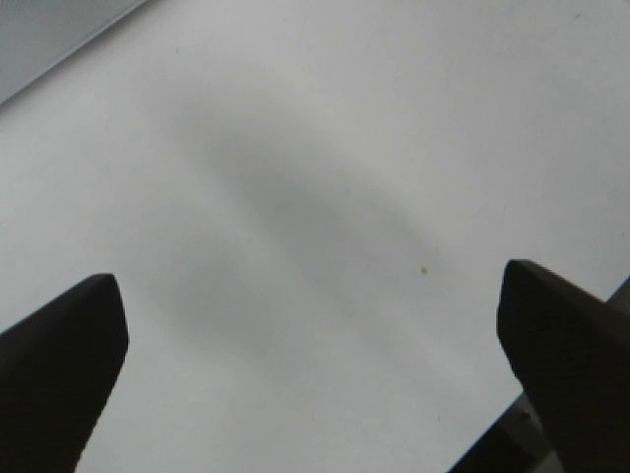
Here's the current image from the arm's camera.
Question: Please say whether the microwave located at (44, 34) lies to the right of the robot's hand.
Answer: No.

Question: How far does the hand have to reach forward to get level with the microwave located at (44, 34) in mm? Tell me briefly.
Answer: The axial distance from the jaws to the microwave located at (44, 34) is 210 mm.

